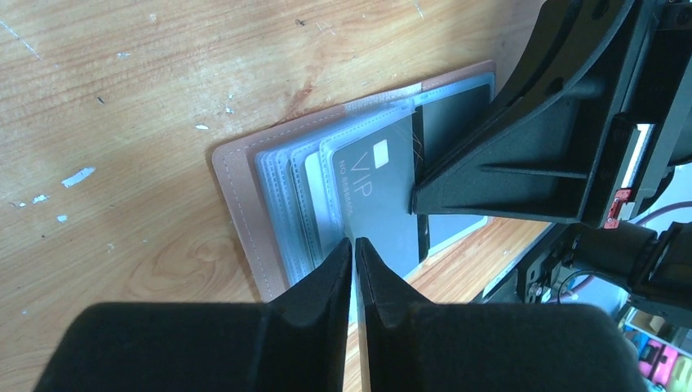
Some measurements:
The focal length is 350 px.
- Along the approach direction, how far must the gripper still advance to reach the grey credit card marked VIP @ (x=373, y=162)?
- 1.3 inches
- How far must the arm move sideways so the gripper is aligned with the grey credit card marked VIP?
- right 0.4 inches
